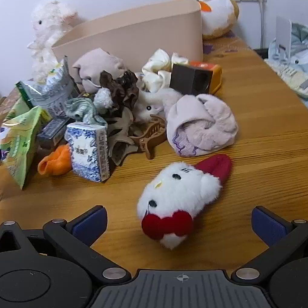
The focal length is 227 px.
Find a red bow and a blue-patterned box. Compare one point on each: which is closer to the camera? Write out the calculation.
Red bow: pixel (179, 223), depth ≈ 16.6 cm
Blue-patterned box: pixel (87, 151), depth ≈ 23.3 cm
Comparison: 16.6 < 23.3
Closer to the camera: red bow
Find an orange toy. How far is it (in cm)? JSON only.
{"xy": [55, 162], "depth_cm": 26.1}
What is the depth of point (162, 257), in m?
0.187
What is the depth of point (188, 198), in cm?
17.5
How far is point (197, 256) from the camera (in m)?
0.183
